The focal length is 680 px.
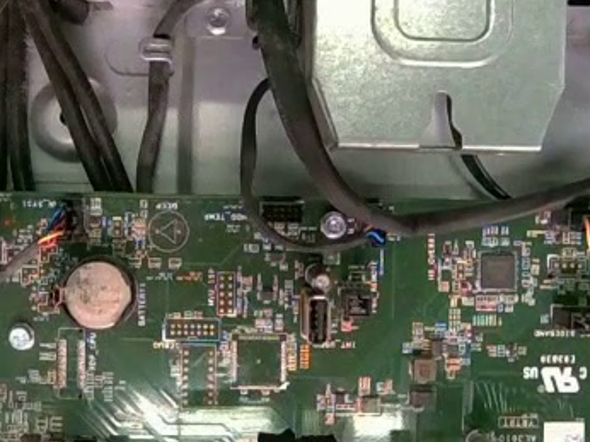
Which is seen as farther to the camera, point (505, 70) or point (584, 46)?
point (584, 46)

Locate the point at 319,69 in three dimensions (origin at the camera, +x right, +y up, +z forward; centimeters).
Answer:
(0.4, 2.8, 12.5)

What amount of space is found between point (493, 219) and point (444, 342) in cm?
4.1

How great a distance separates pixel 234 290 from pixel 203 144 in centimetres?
4.9

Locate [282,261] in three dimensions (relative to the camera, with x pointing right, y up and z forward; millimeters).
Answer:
(-4, -12, 207)

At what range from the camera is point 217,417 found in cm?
20.7

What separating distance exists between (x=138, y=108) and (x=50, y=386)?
0.301 feet

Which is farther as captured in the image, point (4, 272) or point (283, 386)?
point (283, 386)

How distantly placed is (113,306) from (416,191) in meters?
0.10

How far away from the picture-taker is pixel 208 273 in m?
0.20

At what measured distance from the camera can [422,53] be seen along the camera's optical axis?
0.13 metres

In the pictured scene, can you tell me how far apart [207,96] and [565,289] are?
129mm

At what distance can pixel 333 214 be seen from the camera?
0.678 feet

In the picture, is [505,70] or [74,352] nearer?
[505,70]

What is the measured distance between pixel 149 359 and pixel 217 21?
0.11 meters

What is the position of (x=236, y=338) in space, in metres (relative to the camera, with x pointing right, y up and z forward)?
(-0.018, -0.036, 0.207)

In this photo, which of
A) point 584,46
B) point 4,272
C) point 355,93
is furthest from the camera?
point 584,46

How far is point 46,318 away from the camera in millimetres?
201

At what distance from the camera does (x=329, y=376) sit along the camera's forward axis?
0.21 m

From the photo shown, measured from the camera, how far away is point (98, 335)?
20.3cm

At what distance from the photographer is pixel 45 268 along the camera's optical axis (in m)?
0.20

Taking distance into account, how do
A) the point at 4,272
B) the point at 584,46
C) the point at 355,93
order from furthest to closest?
the point at 584,46 > the point at 4,272 > the point at 355,93

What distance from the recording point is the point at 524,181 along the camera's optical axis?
0.23 meters
